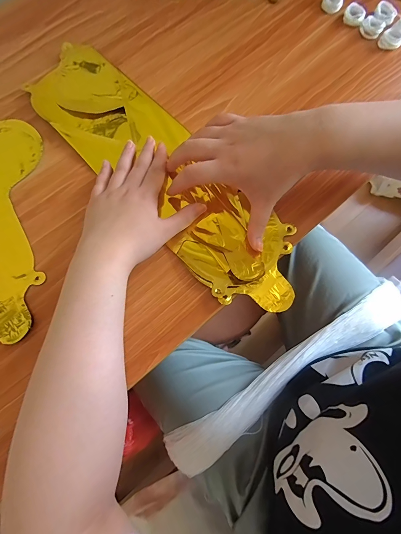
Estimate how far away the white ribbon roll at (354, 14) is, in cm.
40.0
